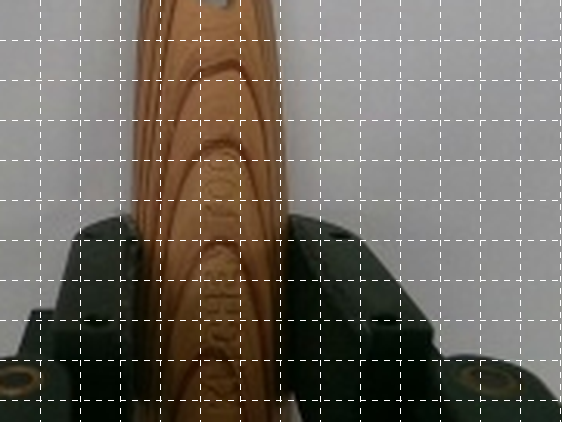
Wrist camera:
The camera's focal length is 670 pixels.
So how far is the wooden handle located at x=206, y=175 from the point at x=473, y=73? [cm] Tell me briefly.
Approximately 5.8 centimeters.

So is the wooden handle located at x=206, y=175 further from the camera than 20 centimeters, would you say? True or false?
False

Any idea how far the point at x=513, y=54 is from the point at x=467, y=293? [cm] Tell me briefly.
The distance is about 4.2 centimeters.

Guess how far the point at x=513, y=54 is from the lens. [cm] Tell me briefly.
Estimated at 12.7 centimeters.

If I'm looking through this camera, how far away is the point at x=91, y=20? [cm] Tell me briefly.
It's roughly 11.3 centimeters from the lens.

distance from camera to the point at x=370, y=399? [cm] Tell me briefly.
Around 7.7 centimeters.

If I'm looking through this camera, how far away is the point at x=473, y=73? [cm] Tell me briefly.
Looks like 12.5 centimeters.

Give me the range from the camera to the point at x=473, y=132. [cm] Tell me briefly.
Estimated at 12.4 centimeters.

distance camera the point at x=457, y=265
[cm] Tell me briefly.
Its depth is about 12.2 centimeters.

